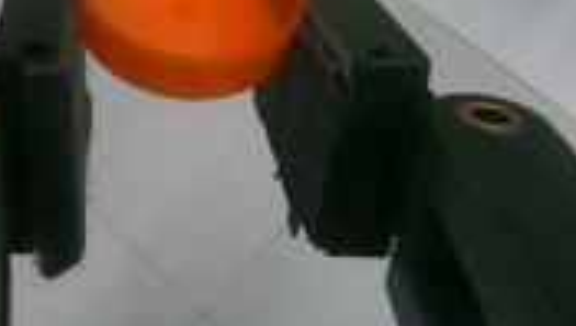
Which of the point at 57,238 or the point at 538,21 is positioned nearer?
the point at 57,238

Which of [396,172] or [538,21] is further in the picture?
[538,21]

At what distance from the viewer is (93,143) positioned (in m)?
0.16

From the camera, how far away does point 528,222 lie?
0.07 meters

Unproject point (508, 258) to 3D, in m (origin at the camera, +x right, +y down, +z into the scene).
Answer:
(0.018, 0.008, 0.068)

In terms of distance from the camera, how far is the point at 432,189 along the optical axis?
0.269ft

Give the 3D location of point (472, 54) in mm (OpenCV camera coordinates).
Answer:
(48, -30, 204)

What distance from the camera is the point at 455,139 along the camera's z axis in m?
0.08

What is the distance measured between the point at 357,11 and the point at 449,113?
20 mm

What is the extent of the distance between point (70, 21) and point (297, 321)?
9.0cm

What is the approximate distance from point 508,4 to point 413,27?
3.2 cm

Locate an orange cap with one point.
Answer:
[185, 4]

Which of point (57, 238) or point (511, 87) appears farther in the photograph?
point (511, 87)

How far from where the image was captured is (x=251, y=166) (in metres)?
0.17

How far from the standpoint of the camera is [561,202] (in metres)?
0.07

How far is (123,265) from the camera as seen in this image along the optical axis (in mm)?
151

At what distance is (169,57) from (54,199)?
2.3 centimetres

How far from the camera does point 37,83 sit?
2.98 inches
